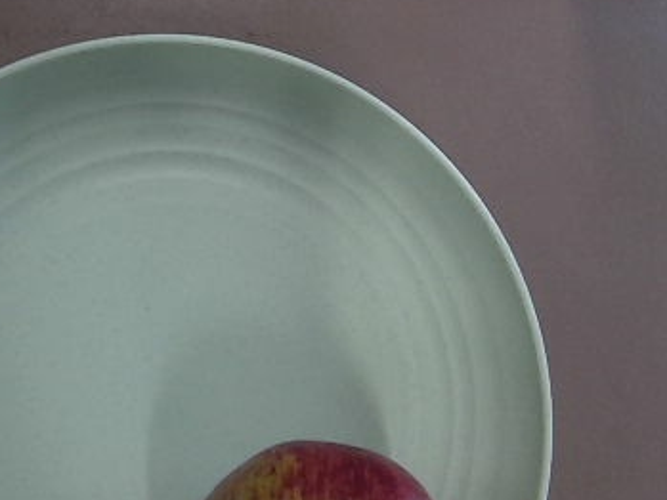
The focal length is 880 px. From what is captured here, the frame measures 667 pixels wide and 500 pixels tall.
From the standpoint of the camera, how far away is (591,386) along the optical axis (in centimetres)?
31.7

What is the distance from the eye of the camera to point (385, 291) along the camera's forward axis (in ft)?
0.958

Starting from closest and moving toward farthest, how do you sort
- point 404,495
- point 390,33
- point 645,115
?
1. point 404,495
2. point 390,33
3. point 645,115

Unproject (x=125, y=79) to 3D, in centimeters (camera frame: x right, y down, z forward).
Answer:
(-6.4, -5.2, 26.5)

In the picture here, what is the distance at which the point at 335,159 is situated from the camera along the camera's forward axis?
287 mm

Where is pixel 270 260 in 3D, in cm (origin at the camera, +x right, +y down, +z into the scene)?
(-2.1, 0.3, 28.7)

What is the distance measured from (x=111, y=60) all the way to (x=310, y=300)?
99mm

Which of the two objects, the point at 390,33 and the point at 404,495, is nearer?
the point at 404,495

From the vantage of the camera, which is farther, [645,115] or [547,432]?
[645,115]

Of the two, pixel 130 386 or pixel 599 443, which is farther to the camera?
pixel 599 443

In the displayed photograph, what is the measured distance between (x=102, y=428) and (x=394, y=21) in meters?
0.170

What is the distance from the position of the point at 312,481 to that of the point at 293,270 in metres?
0.074

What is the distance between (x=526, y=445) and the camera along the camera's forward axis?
0.284 m

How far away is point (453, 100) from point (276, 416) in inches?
4.97

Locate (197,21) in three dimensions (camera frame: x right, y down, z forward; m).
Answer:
(-0.046, -0.078, 0.296)

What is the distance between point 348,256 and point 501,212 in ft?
0.200

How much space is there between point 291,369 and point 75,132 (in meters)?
0.101

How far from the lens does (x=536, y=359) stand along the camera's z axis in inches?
11.19

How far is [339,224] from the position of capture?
290 mm

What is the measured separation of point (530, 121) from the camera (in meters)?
0.320

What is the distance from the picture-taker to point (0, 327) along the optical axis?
0.266 meters

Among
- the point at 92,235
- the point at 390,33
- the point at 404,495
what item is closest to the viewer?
the point at 404,495

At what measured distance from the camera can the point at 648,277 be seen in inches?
12.82
